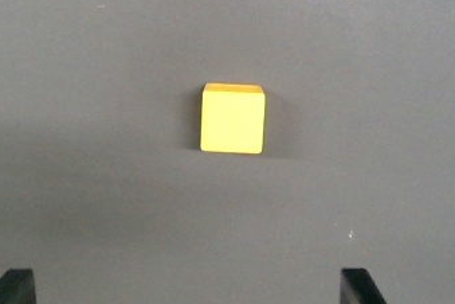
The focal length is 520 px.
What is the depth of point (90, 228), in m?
0.492
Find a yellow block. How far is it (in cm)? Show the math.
Location: (232, 108)
Endpoints: (201, 116), (263, 119)
Apparent span = √((263 - 201)² + (119 - 116)²) = 62 px
True span ≈ 4.9 cm
Depth = focal length × true span / apparent span = 520 × 4.9 / 62 = 41.1 cm
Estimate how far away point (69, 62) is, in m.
0.467
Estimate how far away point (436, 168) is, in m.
0.478
